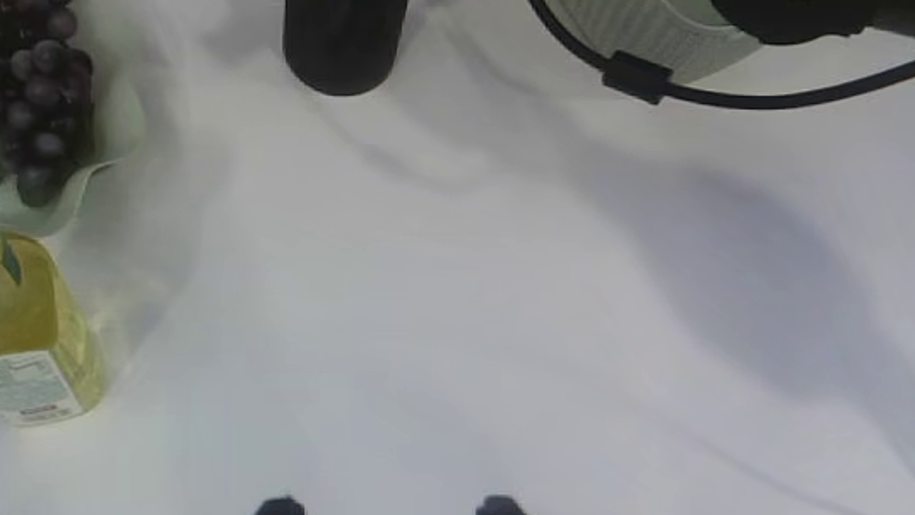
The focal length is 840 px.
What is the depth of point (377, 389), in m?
0.521
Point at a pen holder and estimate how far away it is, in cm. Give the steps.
Pixel: (342, 33)
Edge pixels: (284, 23), (402, 26)
Apparent span = sqrt((402 - 284)**2 + (26 - 23)**2) = 118 px
Real span ~ 7.7 cm
Distance from the camera = focal length * real span / apparent span = 840 * 7.7 / 118 = 54.8 cm
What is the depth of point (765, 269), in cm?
58.7
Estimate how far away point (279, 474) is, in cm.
49.5
